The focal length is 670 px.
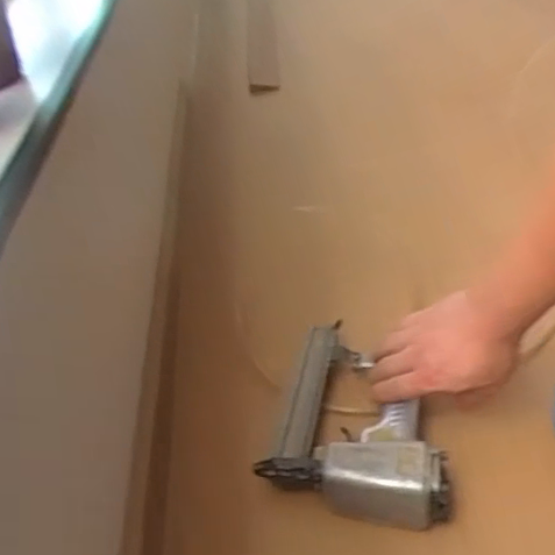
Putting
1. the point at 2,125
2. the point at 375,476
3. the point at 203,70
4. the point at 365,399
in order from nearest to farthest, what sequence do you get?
the point at 2,125 < the point at 375,476 < the point at 365,399 < the point at 203,70

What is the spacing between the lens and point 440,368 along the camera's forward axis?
1.975ft

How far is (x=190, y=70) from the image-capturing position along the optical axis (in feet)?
5.314

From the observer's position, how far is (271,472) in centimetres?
62.3

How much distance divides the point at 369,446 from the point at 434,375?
0.086 m

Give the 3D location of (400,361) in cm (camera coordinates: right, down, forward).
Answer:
(11.9, 8.1, 65.3)

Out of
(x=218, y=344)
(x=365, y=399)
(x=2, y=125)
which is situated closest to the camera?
(x=2, y=125)

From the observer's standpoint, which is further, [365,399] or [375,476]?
[365,399]

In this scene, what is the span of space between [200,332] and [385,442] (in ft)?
2.902

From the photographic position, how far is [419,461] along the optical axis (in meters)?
0.577

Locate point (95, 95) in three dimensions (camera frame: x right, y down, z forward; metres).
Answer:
(-0.340, -0.340, 1.256)

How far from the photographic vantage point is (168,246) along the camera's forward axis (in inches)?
54.11

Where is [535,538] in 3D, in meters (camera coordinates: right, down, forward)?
(0.233, 0.235, 0.612)

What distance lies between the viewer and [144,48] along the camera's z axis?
147.6 cm

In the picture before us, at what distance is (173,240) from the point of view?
1393mm

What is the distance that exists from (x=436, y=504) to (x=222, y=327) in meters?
0.942

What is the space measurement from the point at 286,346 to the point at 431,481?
96.6cm

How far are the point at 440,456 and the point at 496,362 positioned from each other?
0.311ft

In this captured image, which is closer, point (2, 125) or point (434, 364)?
point (2, 125)

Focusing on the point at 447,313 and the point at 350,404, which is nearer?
the point at 447,313

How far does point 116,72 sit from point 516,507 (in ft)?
3.534

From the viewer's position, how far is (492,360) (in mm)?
584

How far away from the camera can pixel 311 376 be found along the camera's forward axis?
2.328ft
